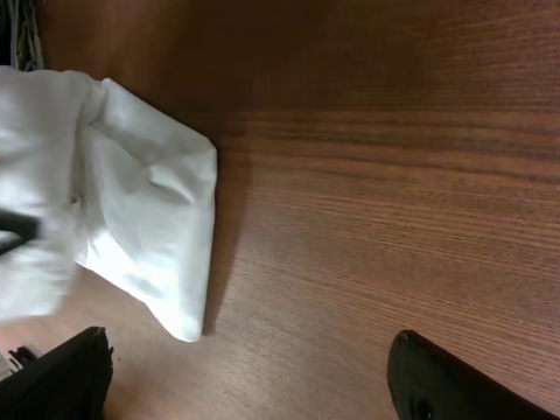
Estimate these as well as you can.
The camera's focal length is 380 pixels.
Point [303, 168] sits 9 in from the camera.
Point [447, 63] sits 7 in from the camera.
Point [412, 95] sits 8 in from the camera.
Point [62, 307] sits 19 in from the camera.
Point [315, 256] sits 9 in from the camera.
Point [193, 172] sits 11 in from the camera.
